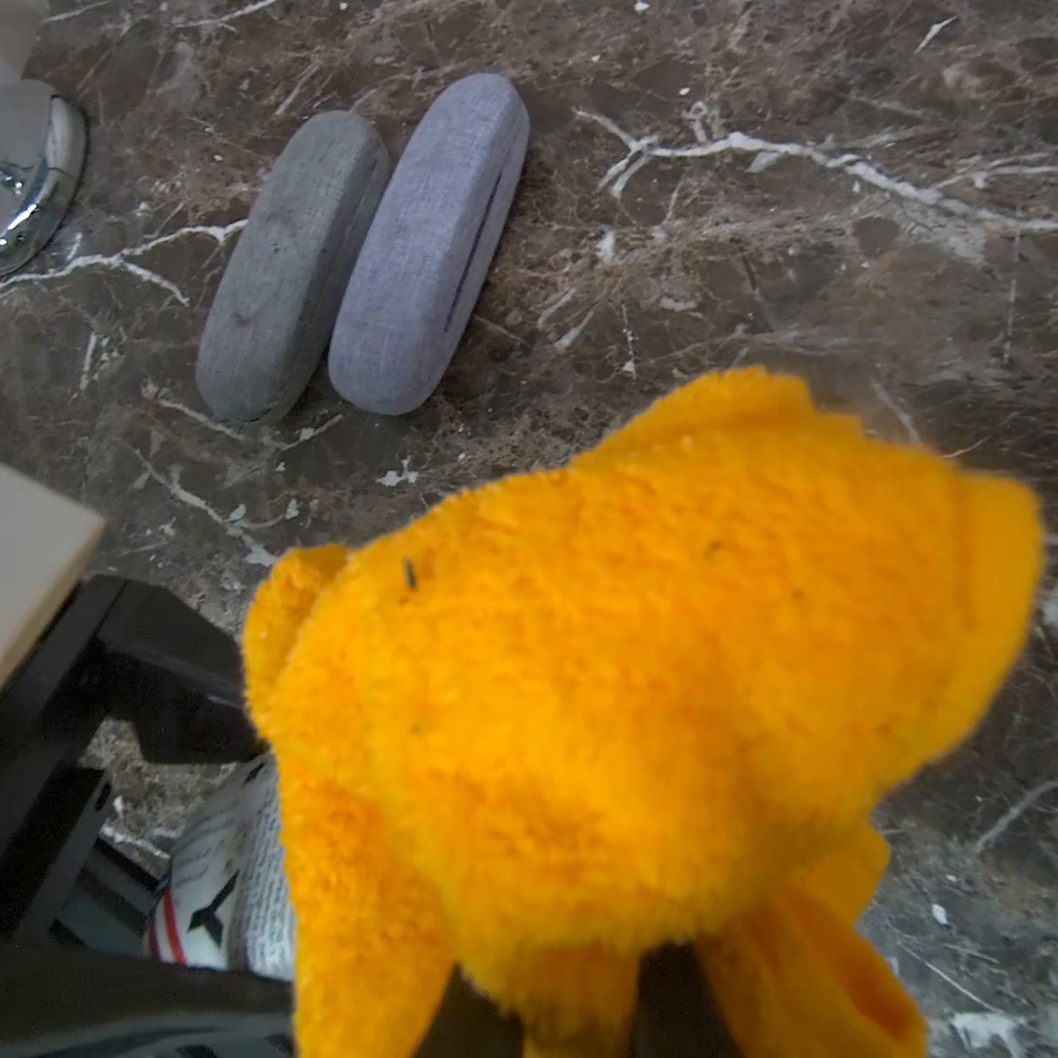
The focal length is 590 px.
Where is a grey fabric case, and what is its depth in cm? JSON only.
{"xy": [313, 211], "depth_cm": 30.0}
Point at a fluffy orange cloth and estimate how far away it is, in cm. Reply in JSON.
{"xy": [595, 703], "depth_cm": 6.2}
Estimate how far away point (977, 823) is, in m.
0.194
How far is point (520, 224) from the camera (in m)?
0.298
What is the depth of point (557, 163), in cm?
29.6
